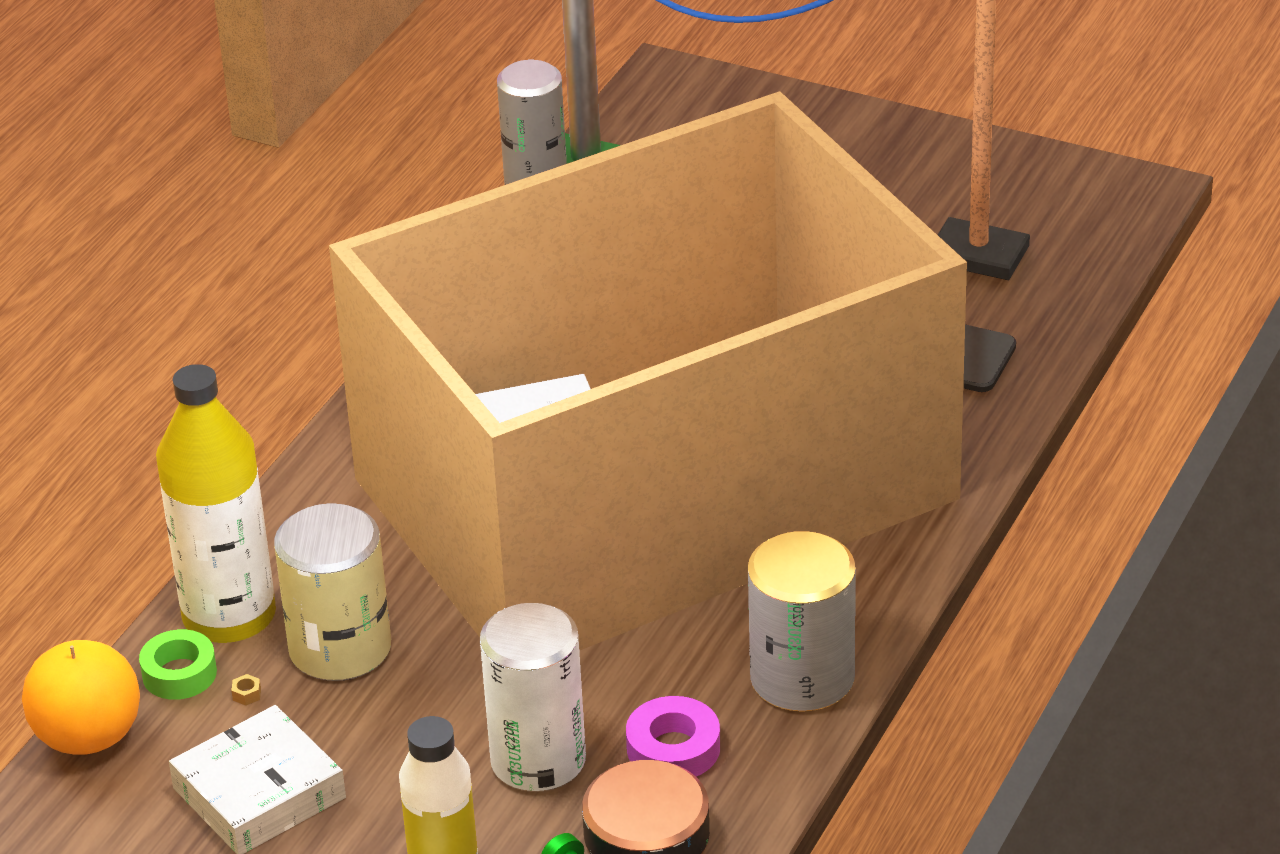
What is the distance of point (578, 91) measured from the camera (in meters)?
2.900

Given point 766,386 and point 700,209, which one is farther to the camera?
point 700,209

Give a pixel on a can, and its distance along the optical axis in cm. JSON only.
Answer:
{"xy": [802, 621], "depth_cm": 237.6}

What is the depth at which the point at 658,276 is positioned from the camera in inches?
105.42

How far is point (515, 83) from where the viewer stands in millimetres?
2829

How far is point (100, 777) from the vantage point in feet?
7.903

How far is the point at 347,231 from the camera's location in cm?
435.6

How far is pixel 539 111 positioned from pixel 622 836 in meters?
0.754

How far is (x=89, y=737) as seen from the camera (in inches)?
94.07

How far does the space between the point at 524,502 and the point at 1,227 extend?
2156mm

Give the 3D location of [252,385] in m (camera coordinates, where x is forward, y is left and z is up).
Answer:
(4.118, 0.460, 0.049)

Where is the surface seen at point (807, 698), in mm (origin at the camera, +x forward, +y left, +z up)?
(2422, -117, -189)

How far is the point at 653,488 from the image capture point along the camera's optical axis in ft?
8.002

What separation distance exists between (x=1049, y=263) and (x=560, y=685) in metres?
0.712

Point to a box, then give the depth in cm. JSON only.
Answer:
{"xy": [257, 779], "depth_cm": 236.2}

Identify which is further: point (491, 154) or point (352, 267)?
point (491, 154)

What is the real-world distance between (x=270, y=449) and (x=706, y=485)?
162.9 centimetres

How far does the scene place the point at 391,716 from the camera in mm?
2446
